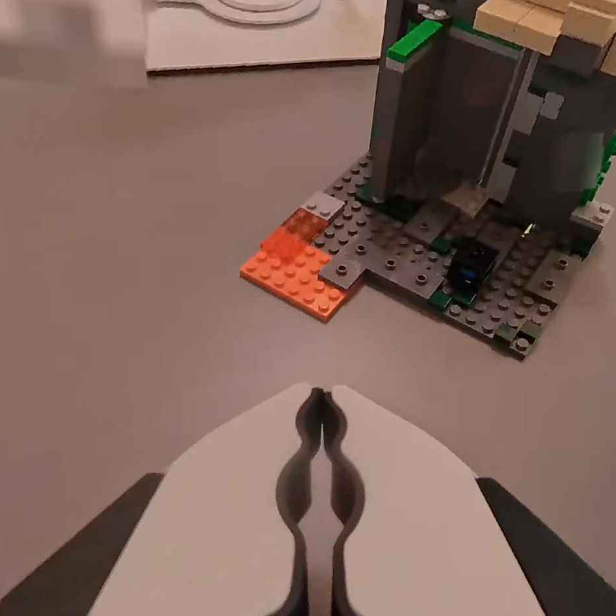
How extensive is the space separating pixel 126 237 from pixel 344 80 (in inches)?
7.19

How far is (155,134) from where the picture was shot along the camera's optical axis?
0.327 m

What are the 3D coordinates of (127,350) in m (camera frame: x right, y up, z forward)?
(-0.075, -0.021, 0.224)

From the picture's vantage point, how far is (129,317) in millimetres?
236

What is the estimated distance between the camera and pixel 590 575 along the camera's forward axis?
68 millimetres

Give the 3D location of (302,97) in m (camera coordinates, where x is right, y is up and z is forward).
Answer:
(-0.002, 0.119, 0.357)

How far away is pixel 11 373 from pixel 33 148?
14.9 cm

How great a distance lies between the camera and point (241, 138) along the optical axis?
327 mm

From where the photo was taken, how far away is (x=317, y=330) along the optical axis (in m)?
0.233

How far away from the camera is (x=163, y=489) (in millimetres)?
87

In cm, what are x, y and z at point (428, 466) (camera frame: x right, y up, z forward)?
(2.2, -3.0, 9.3)

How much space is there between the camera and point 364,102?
0.355 meters

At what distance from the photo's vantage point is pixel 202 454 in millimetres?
96

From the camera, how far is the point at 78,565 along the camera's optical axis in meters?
0.071
